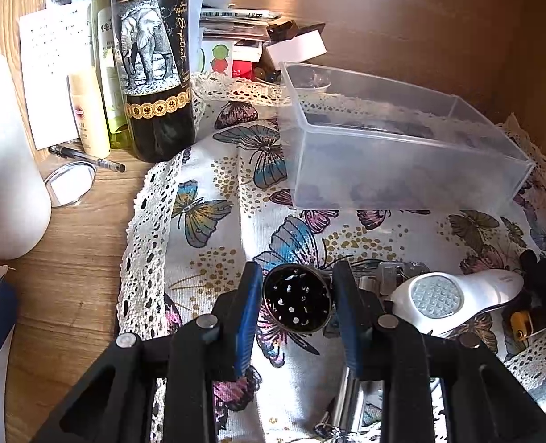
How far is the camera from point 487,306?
0.427 feet

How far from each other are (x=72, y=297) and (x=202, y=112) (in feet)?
0.766

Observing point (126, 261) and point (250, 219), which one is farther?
point (250, 219)

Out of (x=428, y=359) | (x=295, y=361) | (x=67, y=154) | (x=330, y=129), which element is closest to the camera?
(x=428, y=359)

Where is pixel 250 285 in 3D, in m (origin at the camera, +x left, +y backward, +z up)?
(0.009, -0.099, -0.024)

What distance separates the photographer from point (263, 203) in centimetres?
21.1

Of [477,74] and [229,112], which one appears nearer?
[229,112]

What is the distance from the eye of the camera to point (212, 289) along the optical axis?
0.152m

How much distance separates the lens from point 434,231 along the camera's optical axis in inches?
8.09

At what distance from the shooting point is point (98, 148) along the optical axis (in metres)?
0.243

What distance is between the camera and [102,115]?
22.6 centimetres

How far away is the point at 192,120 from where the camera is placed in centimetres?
25.6

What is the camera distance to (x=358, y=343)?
0.225ft

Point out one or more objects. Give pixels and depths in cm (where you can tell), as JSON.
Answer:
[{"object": "small mirror", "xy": [71, 185]}, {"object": "clear plastic bin", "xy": [392, 149]}, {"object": "wine bottle", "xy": [151, 60], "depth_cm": 17.6}, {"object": "pen", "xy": [89, 158], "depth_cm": 24.3}, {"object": "butterfly cloth", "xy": [218, 243], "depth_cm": 17.9}]

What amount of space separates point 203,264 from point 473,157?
218 millimetres

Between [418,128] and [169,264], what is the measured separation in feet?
1.231

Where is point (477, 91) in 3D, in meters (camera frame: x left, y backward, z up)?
(-0.418, -0.400, 0.265)

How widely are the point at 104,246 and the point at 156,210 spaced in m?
0.052
